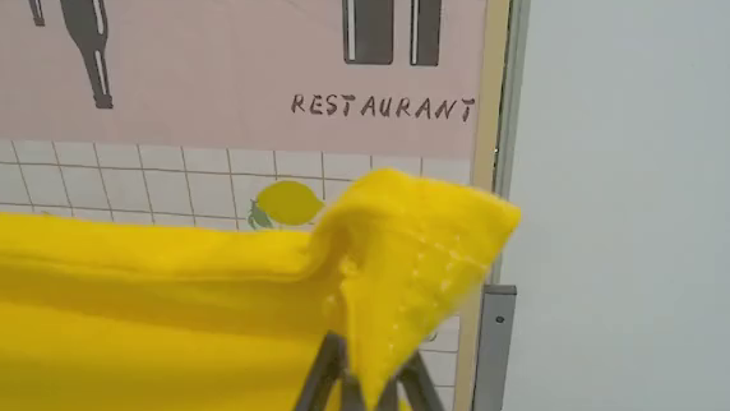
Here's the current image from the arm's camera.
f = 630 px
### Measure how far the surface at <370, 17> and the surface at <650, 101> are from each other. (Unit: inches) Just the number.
14.1

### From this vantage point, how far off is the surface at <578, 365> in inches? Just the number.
35.3

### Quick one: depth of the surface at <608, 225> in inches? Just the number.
31.8

